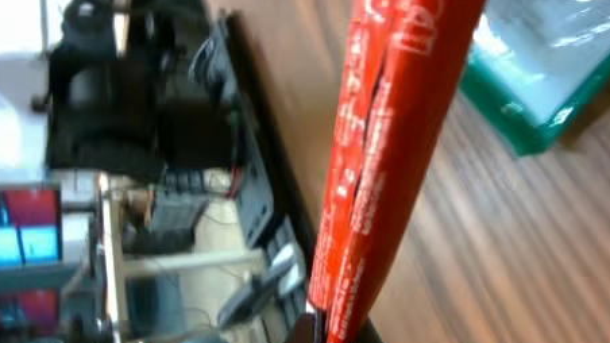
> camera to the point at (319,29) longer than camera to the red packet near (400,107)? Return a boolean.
true
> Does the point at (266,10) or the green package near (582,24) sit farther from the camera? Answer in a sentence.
Of the pair the point at (266,10) and the green package near (582,24), the one farther out is the point at (266,10).
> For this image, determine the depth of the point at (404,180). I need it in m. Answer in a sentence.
The distance from the camera to the point at (404,180) is 0.063 m.
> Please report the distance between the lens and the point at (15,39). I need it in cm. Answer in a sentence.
In camera coordinates, the point at (15,39) has a depth of 258.1 cm.
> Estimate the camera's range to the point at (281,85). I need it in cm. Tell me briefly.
The point at (281,85) sits 36.9 cm from the camera.
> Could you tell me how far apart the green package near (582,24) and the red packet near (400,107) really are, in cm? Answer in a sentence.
The red packet near (400,107) lies at a distance from the green package near (582,24) of about 11.6 cm.
